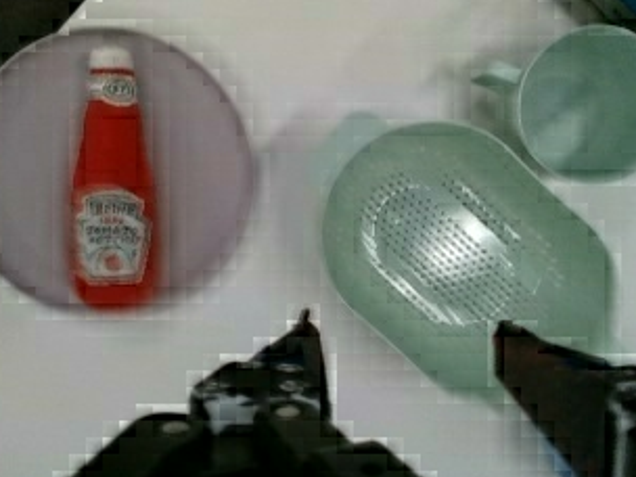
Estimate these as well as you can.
Point to the strainer, then give the depth in cm.
463,245, 53.3 cm
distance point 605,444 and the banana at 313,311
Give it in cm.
I can't see the banana here.
Say the depth of point 396,224. Give it in cm.
I'd estimate 53.2 cm.
